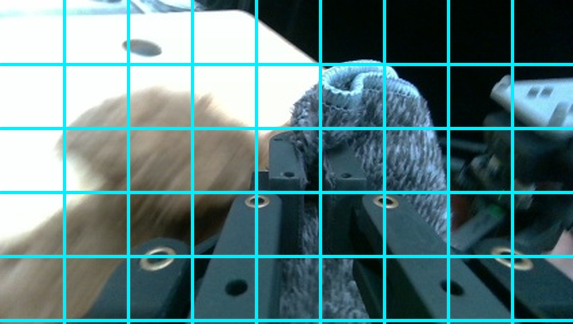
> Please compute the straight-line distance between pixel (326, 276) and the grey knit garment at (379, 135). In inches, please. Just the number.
2.1
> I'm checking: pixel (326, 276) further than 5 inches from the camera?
Nope
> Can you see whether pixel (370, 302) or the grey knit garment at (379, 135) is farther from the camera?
grey knit garment at (379, 135)
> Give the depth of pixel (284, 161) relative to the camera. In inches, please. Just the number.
3.7
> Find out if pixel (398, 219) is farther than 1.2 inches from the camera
Yep
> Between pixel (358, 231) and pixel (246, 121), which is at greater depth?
pixel (246, 121)
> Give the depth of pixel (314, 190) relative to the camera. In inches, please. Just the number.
4.1
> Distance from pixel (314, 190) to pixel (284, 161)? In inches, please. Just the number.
0.7
